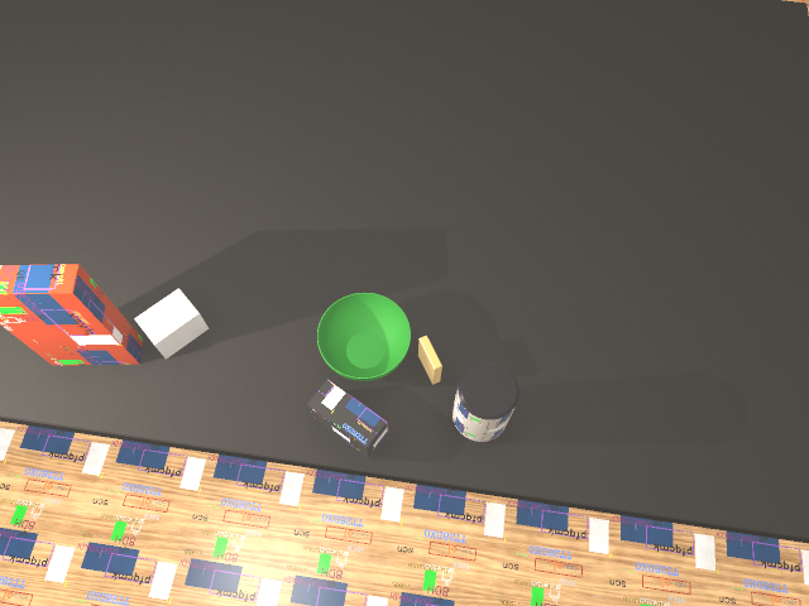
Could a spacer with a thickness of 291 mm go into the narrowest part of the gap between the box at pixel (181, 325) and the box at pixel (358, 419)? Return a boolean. False
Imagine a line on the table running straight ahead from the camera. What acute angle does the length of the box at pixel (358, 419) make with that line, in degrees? Roughly 54 deg.
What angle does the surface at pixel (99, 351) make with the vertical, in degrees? Roughly 0 deg.
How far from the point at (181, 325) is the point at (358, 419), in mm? Roughly 274 mm.
